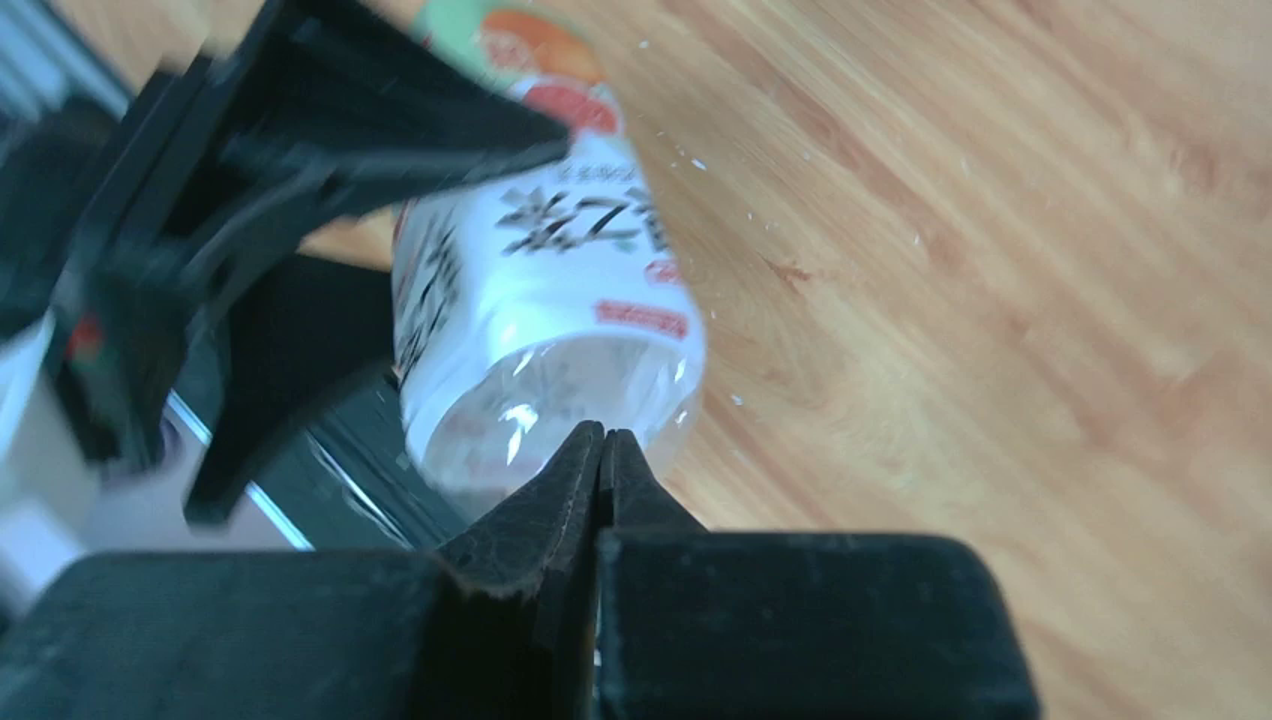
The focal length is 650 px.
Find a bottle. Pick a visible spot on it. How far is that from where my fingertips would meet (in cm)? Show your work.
Where the fingertips would meet: at (603, 434), depth ≈ 14.9 cm
Bottle: at (549, 333), depth ≈ 15.1 cm
Forward = object depth − fingertip depth = 15.1 − 14.9 = 0.2 cm
Right of the fingertips ≈ -1.3 cm
Down from the fingertips ≈ -2.3 cm
Total distance = √(forward² + right² + down²) = √(0.2² + (-1.3)² + (-2.3)²) = 2.6 cm
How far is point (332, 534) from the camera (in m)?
0.41
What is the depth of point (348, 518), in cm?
40.3
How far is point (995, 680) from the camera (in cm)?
3.0
